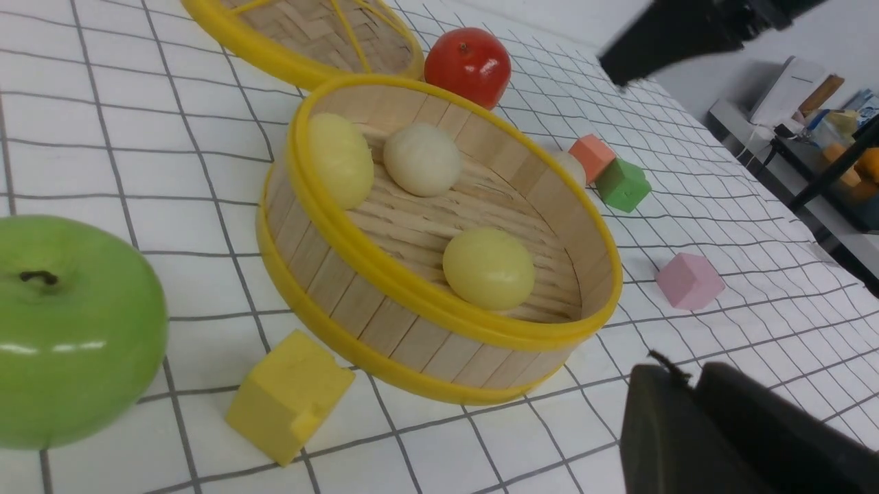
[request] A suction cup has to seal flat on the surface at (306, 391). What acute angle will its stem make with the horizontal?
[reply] about 88°
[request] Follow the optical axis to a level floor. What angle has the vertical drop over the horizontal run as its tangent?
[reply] about 36°
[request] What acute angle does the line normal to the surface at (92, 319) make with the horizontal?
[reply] about 71°
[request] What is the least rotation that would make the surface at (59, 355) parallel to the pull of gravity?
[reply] about 50°
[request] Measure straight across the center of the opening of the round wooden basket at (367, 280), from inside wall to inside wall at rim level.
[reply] about 8.2 inches
